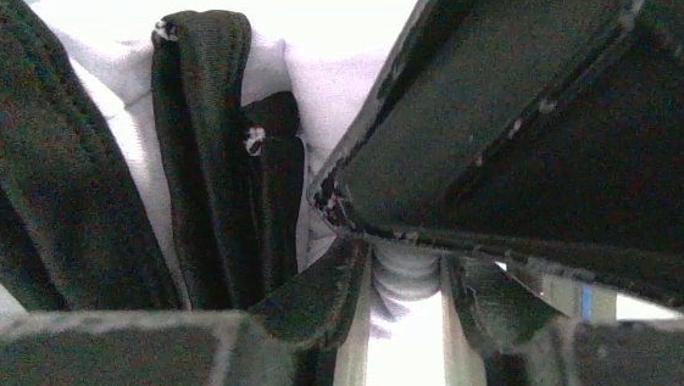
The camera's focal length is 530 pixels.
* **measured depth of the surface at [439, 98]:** 0.081 m.
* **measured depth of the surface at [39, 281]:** 0.108 m.
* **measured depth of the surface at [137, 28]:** 0.118 m.
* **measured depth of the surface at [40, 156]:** 0.099 m.
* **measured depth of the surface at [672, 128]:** 0.060 m.
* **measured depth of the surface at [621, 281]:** 0.074 m.
